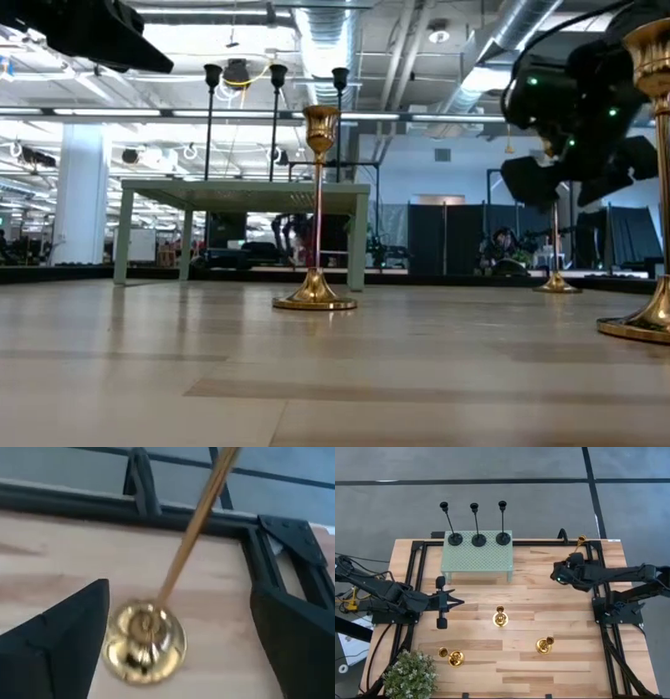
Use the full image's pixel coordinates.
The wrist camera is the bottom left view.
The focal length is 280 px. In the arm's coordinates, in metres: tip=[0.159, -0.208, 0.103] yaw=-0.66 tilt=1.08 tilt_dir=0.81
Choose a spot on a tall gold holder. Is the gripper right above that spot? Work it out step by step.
Tall gold holder: pixel (158, 620)
Where the gripper would land: (138, 679)
Offset right in the picture ≈ 0.014 m
Offset up in the picture ≈ 0.044 m
Picture right, in the arm's axes = (cos(yaw), sin(yaw)) = (cos(-0.66), sin(-0.66)) = (0.790, -0.613)
Picture up, in the arm's axes = (-sin(yaw), cos(yaw)) = (0.613, 0.790)
Move = offset right × picture right + offset up × picture up = 0.014 × (0.790, -0.613) + 0.044 × (0.613, 0.790) = (0.038, 0.026) m
Target = tip + move = (0.159, -0.208) + (0.038, 0.026) = (0.197, -0.182) m
Length of the move = √(0.038² + 0.026²) = 0.046 m
Lined up (within 0.02 m)? 0.046 ≥ 0.02, so no
